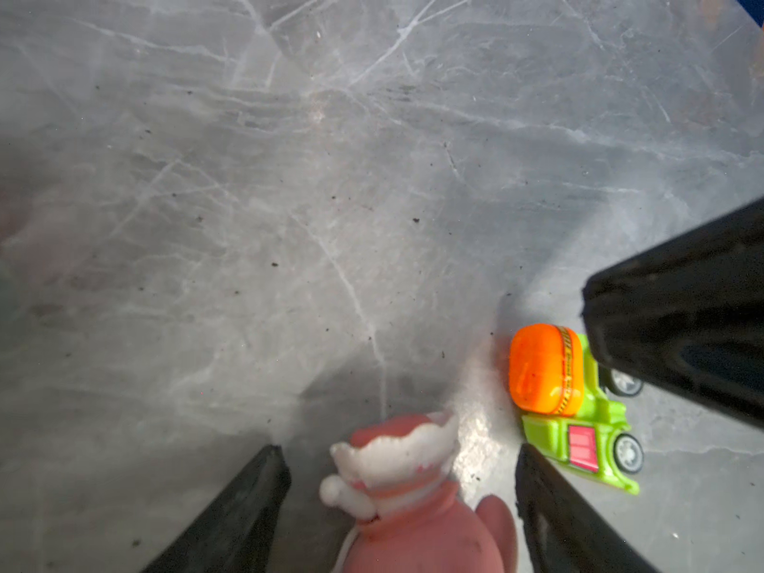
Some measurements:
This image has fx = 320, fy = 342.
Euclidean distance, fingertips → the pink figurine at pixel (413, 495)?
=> I'd put it at 0.013 metres.
